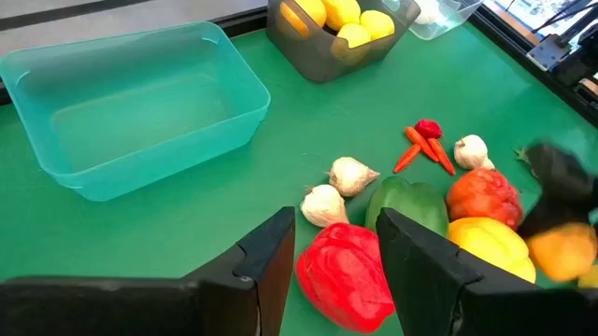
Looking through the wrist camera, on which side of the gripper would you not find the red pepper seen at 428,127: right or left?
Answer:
Left.
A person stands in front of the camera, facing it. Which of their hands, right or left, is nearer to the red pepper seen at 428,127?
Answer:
Left.
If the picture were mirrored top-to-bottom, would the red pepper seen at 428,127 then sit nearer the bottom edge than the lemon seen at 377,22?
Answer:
No.
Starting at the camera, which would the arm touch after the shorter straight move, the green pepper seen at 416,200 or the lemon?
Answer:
The green pepper.
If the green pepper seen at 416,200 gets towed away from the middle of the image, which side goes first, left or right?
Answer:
Right.
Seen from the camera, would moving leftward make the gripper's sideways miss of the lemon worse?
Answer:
Yes.
